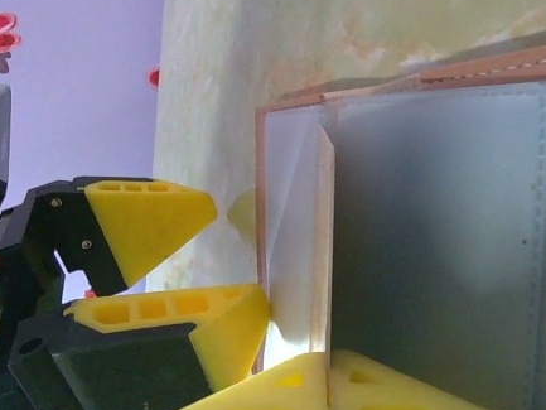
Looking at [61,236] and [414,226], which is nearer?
[414,226]

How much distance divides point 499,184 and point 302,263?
0.257ft

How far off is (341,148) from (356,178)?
12 millimetres

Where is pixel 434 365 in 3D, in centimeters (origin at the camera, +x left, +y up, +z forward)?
(-3.2, -3.2, 9.6)

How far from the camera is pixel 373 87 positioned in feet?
0.397

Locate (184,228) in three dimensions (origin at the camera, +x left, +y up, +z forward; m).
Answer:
(0.046, -0.012, 0.263)

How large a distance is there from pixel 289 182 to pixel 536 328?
0.318 ft

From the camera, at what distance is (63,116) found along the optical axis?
0.647 metres

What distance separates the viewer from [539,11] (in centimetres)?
7.4

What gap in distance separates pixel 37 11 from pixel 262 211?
1.885 feet

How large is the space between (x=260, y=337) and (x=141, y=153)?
0.551m

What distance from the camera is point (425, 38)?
10.2 cm

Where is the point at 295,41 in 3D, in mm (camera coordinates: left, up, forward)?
(-8, 59, 175)

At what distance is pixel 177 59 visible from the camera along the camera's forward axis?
455 mm

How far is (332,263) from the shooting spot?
0.425 ft

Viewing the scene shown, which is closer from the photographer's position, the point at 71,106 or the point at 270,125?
the point at 270,125

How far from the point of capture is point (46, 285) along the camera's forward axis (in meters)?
0.211

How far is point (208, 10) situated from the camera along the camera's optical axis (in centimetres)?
33.0

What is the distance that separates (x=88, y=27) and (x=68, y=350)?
598mm

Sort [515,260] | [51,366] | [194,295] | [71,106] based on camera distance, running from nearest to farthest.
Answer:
[515,260] < [51,366] < [194,295] < [71,106]

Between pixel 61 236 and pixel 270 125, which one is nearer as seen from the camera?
pixel 270 125

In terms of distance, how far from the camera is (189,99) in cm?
38.6

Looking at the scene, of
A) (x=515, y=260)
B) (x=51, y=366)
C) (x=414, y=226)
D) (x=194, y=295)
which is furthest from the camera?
(x=194, y=295)
